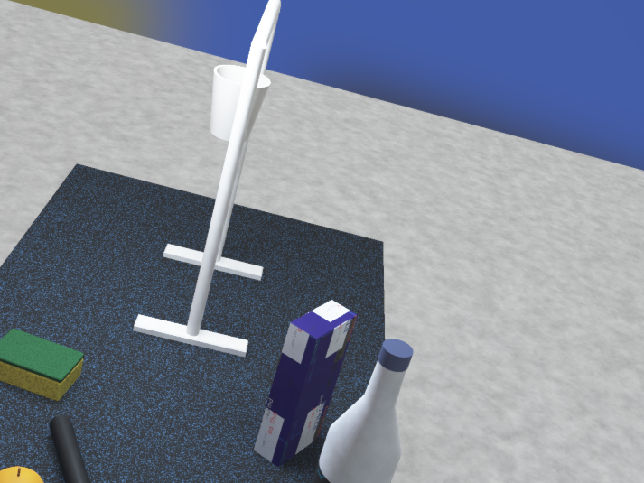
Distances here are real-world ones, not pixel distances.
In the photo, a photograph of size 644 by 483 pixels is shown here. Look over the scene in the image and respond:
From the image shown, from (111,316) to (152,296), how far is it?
8.8cm

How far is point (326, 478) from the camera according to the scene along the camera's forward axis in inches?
37.41

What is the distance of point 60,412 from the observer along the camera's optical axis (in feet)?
3.82

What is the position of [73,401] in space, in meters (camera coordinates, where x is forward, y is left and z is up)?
(1.188, 0.305, -0.196)

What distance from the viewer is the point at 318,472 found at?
0.96 metres

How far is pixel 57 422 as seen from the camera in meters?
1.11

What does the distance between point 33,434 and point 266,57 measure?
620 mm

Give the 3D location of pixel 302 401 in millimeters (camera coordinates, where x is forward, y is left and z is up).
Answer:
(1139, 23, -189)

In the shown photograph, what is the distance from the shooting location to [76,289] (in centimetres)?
140.6

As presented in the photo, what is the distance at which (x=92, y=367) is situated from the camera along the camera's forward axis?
1.25 metres

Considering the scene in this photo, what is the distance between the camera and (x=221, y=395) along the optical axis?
4.173 feet

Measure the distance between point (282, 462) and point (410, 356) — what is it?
0.35m

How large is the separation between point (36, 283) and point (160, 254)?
226 millimetres

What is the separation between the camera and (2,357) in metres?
1.17

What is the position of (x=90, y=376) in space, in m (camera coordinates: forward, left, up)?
(1.240, 0.296, -0.172)

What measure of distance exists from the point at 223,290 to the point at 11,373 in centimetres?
40.8

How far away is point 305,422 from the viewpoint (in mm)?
1181
